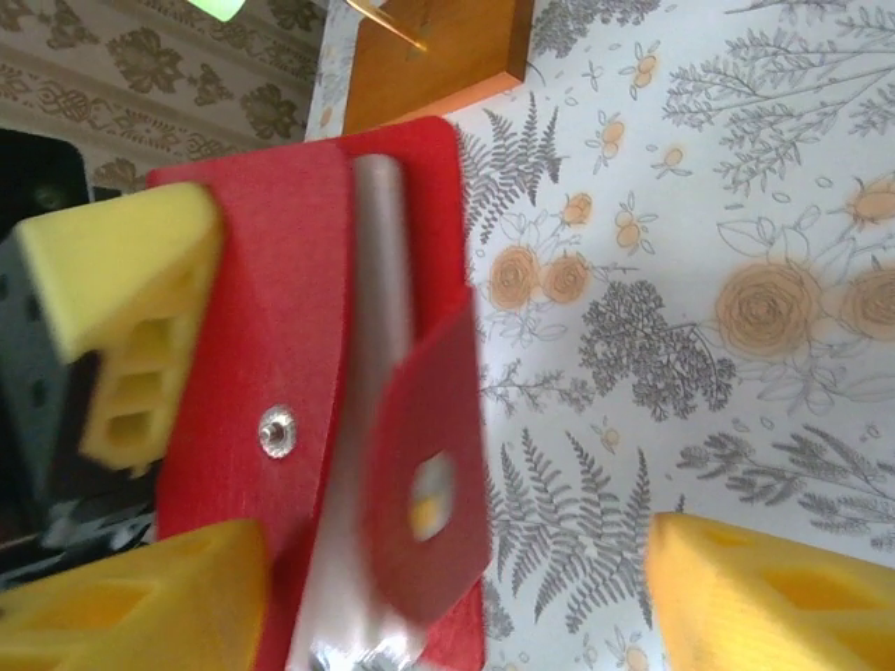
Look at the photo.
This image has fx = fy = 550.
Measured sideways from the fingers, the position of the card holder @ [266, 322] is 0.036 m to the left.
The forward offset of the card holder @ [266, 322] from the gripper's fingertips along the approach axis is 0.025 m.
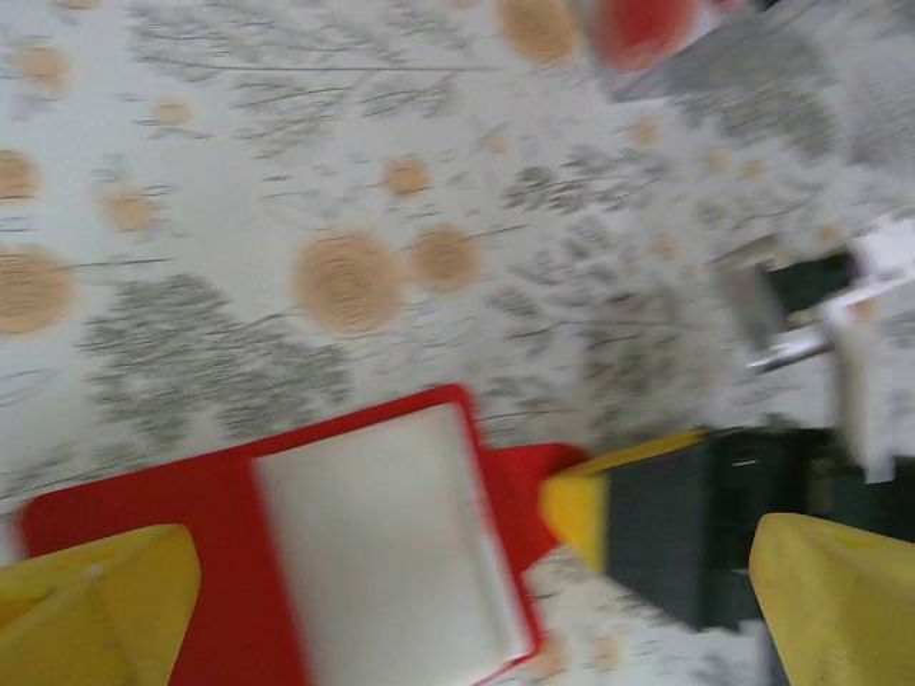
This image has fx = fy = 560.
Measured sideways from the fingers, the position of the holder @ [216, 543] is 0.082 m to the left.
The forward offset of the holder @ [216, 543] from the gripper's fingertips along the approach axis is 0.063 m.
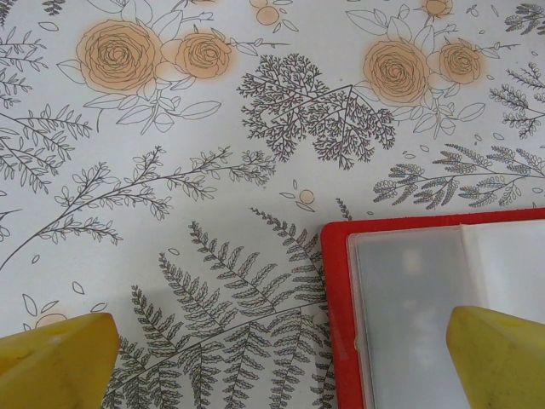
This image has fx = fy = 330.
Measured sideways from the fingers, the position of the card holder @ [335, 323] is 0.025 m to the right.
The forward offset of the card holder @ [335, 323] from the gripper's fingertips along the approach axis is 0.040 m.
